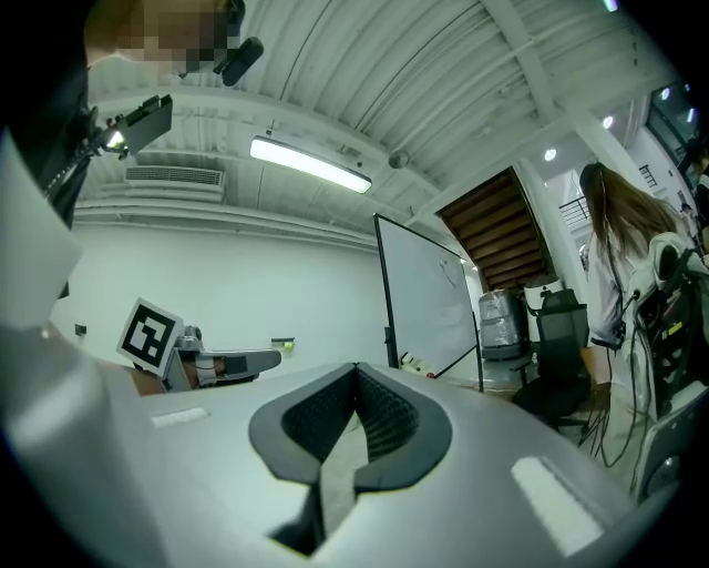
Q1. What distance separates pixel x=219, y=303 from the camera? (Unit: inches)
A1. 68.4in

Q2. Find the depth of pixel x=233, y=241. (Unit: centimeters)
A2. 201.1cm

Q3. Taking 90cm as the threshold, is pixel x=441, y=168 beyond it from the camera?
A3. Yes

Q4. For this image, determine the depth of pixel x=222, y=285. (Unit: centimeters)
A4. 180.5cm

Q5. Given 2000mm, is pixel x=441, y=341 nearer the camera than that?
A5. Yes

